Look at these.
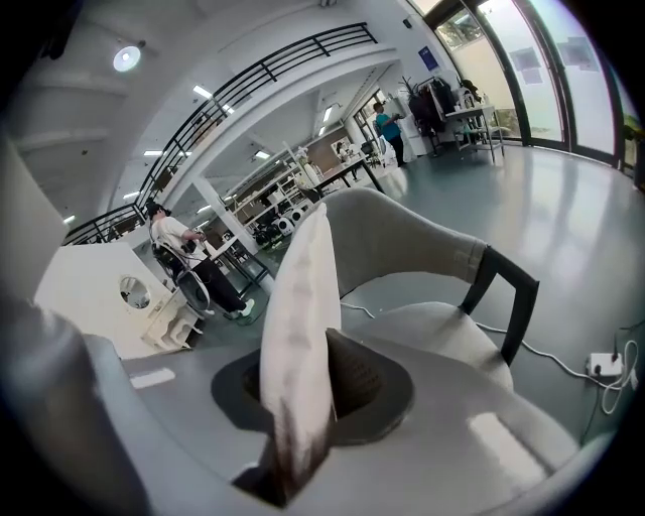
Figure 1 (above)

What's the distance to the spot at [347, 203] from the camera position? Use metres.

0.37

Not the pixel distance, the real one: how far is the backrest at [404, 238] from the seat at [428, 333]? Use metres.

0.24

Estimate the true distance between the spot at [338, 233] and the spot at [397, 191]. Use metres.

2.34

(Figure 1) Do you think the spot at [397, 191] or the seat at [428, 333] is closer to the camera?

seat at [428, 333]

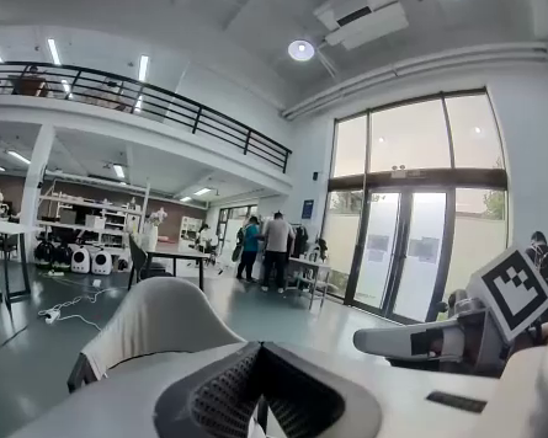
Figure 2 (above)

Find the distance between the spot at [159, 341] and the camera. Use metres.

0.47

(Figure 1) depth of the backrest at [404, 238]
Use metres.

0.33

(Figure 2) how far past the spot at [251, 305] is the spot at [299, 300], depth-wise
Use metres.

0.70

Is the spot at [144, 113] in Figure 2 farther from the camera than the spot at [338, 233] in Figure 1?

yes

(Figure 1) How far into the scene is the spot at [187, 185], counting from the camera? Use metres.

2.69

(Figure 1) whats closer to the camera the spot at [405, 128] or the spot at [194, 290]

spot at [194, 290]

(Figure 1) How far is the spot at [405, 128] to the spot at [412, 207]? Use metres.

2.94

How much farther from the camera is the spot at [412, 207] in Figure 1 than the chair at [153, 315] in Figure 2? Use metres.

1.13

